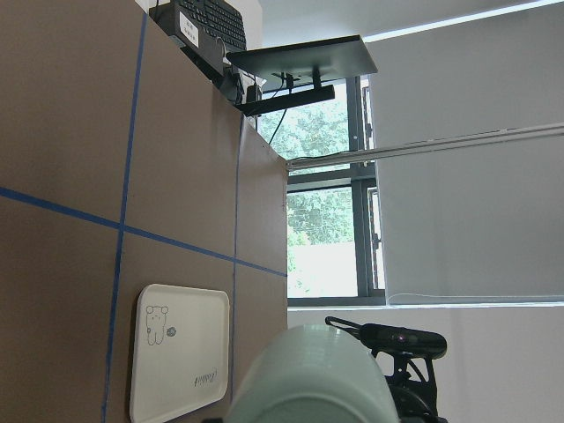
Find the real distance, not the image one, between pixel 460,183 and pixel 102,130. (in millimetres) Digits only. 2118
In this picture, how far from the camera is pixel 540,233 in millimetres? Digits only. 2105
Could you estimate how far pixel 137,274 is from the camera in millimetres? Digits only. 656
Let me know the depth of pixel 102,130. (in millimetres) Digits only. 609
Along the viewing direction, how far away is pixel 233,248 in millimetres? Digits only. 994
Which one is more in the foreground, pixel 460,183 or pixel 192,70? pixel 192,70
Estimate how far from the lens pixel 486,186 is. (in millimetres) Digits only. 2246
